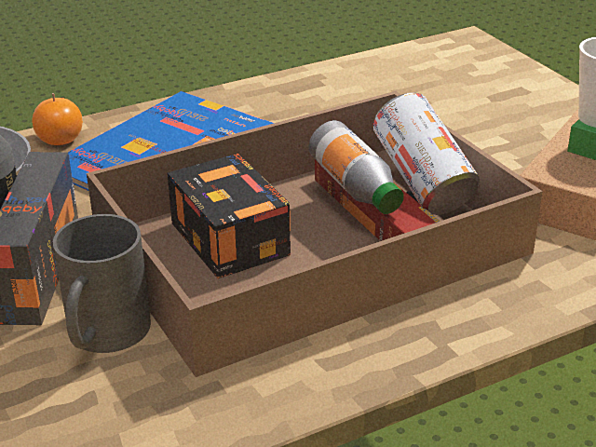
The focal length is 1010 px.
Between the box at pixel (33, 236) and point (165, 225), the one that comes first in depth is the box at pixel (33, 236).
The range from the camera to the bottle at pixel (355, 167) is 102.7 centimeters.
As the crow flies, the can at pixel (426, 154) to point (153, 225) is 30.0 centimeters.
Between point (174, 299) and the can at pixel (426, 154), the one lying at greater depth is the can at pixel (426, 154).
The camera depth at point (210, 327) is 86.8 centimeters.
